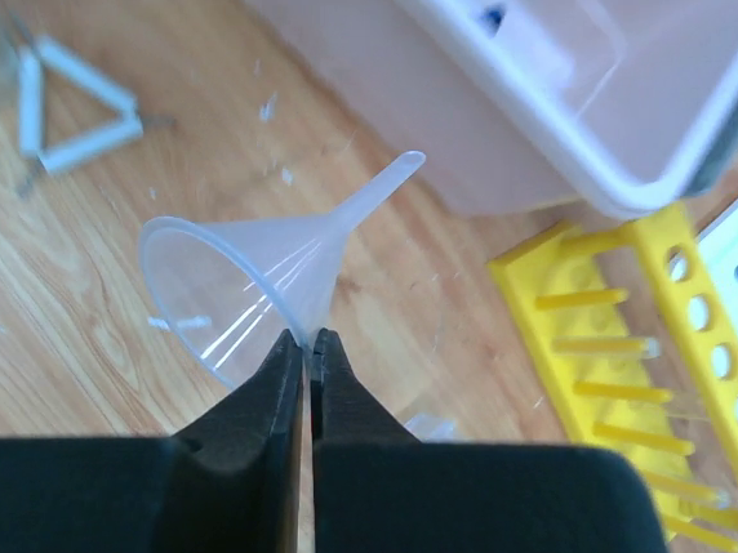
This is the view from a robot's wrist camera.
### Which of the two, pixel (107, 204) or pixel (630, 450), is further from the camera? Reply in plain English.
Comparing pixel (107, 204) with pixel (630, 450), the object at greater depth is pixel (630, 450).

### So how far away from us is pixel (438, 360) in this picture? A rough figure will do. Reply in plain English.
From the lens, pixel (438, 360) is about 36 cm away.

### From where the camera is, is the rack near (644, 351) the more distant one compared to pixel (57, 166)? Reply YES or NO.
YES

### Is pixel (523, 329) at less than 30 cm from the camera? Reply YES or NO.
NO

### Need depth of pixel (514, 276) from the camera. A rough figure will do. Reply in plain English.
Pixel (514, 276) is at a depth of 37 cm.

